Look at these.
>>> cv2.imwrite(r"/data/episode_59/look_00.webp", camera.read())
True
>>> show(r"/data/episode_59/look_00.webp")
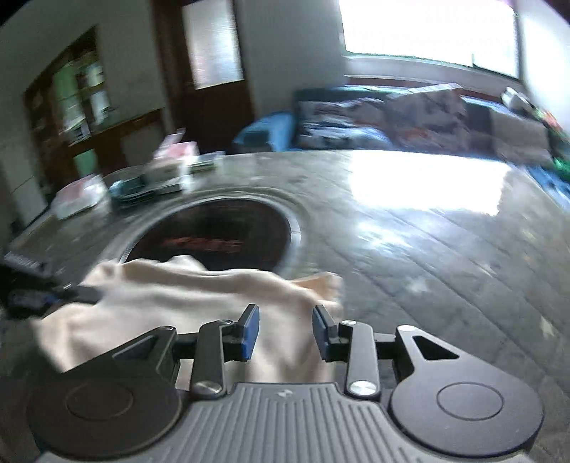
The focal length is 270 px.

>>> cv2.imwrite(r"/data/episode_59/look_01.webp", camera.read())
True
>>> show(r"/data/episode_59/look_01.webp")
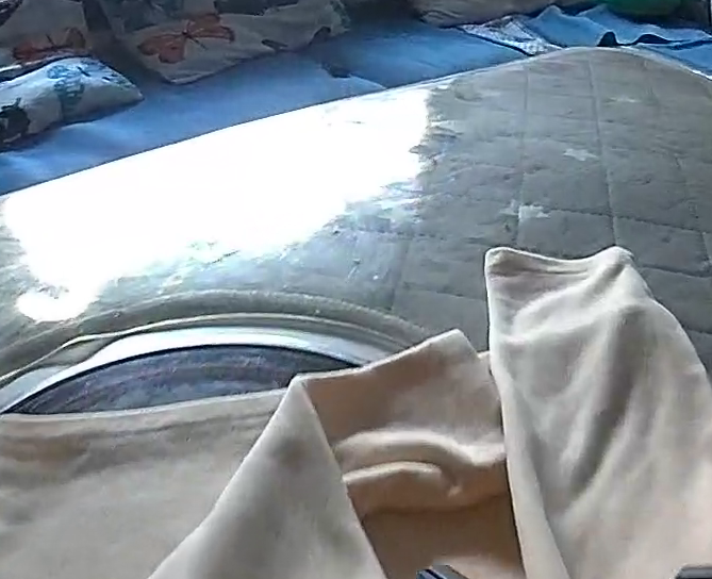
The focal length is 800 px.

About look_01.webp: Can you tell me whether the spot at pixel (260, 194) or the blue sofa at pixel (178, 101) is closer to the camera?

The spot at pixel (260, 194)

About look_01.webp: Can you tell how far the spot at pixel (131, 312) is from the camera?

Roughly 37.9 cm

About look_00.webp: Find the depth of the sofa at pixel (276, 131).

Roughly 143.4 cm

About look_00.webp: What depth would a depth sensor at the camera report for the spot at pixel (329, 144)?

Roughly 155.8 cm

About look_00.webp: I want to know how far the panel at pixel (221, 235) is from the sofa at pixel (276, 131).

Roughly 128.0 cm

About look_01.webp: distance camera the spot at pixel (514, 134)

Roughly 55.0 cm

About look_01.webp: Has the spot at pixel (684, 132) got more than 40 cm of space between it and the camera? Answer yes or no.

Yes

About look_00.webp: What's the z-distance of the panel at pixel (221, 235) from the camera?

Roughly 33.0 cm

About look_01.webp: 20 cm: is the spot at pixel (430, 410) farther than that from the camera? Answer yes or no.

Yes

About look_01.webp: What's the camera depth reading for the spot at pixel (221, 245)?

Roughly 42.9 cm

